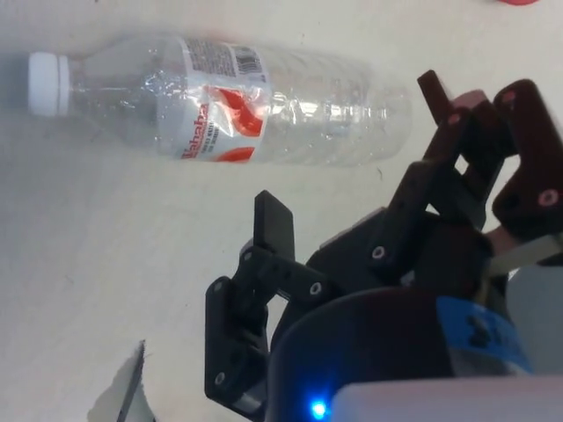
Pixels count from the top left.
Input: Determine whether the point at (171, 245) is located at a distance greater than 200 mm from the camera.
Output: yes
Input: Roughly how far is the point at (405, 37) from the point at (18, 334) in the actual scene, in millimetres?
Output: about 373 mm
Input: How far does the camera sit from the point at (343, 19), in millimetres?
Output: about 347 mm
